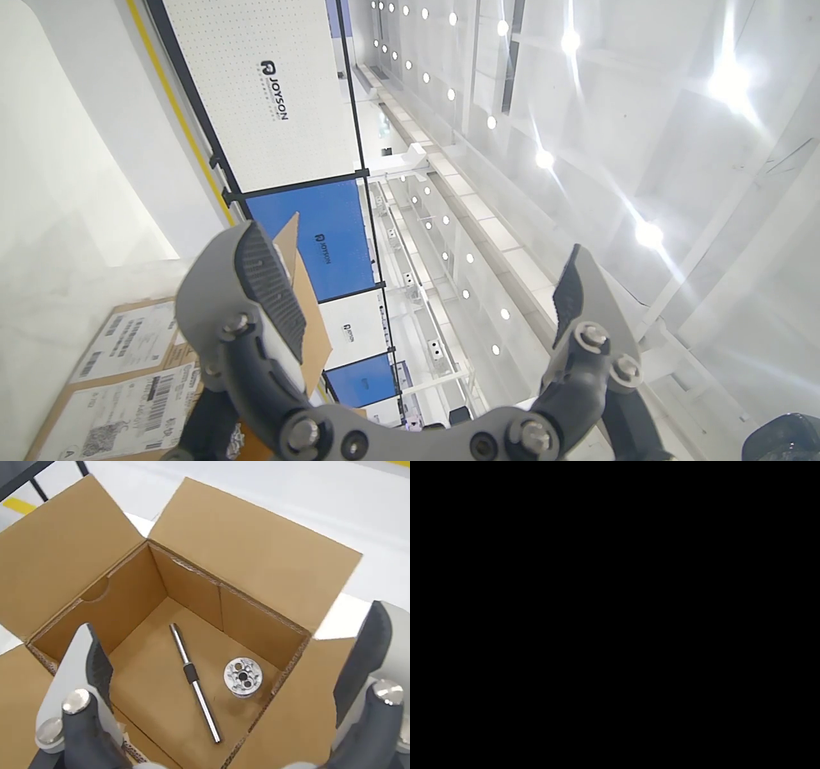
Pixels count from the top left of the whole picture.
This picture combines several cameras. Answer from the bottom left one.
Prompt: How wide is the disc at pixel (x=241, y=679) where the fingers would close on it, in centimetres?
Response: 6.0cm

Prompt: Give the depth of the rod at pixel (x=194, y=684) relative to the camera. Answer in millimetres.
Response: 452mm

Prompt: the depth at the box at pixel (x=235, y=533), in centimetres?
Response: 39.4cm

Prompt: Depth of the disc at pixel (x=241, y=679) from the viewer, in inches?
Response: 16.2in

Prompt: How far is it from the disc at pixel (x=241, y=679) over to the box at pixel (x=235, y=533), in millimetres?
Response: 217mm

